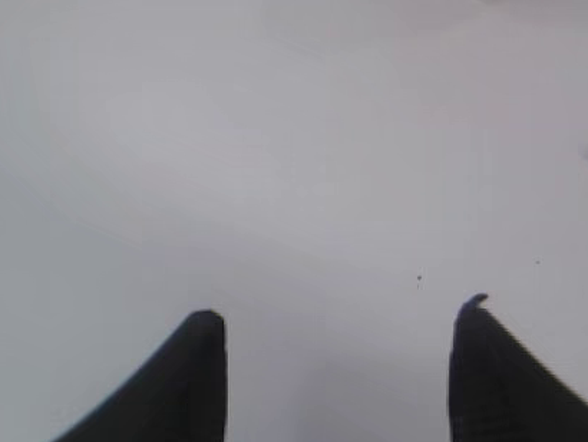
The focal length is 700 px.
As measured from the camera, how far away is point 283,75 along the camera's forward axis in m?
0.287

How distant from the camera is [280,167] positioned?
286 millimetres

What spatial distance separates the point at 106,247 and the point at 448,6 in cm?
17.1

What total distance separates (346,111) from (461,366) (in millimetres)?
189

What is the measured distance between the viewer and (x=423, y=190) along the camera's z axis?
0.289 metres

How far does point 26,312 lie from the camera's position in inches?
11.03

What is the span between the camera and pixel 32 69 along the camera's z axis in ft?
0.924

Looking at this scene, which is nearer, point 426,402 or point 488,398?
point 488,398

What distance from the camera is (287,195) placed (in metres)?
0.286

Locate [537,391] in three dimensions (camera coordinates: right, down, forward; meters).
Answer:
(0.031, 0.022, 0.091)

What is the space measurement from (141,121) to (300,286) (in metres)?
0.092

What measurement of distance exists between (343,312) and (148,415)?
203mm

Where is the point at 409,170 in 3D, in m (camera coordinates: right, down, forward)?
(0.048, -0.021, 0.289)

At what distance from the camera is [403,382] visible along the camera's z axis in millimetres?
287

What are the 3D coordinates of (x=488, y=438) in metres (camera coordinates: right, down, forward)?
(0.027, 0.030, 0.099)

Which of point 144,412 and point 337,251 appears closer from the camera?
point 144,412

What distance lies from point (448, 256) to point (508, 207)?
0.033 meters

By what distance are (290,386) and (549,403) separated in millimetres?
204

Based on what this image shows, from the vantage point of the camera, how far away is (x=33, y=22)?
11.10 inches

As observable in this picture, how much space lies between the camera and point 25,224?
28.1 centimetres
